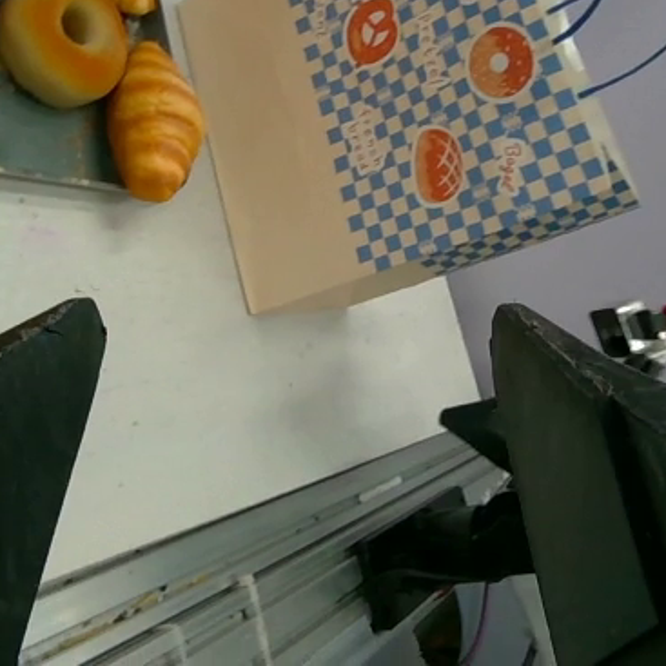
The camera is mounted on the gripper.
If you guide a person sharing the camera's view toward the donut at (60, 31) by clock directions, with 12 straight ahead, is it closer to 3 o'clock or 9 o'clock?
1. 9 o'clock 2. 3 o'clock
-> 1.
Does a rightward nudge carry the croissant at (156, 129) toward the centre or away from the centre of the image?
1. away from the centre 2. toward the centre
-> 2.
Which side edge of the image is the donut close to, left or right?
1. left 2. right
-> 1.
